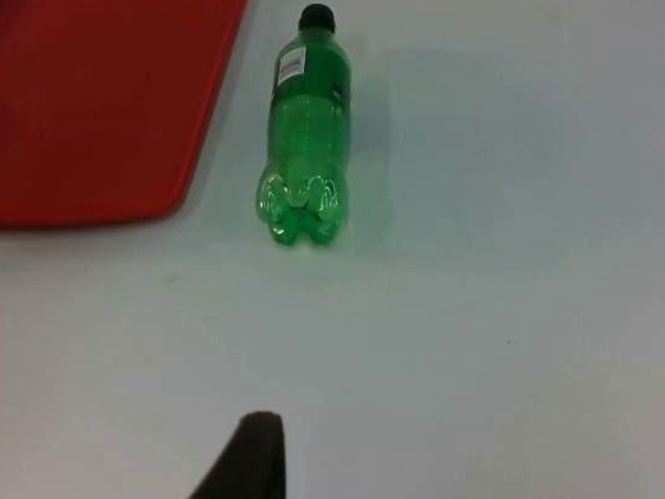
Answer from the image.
Check if point (x=131, y=403) is closer to camera than point (x=432, y=205). (Y/N) -> Y.
Does point (x=12, y=270) lie beyond 70 cm of the camera? (Y/N) -> N.
How far away does point (x=431, y=178) sit from the point where this was shot, in centimeters? Just the number. -> 54.8
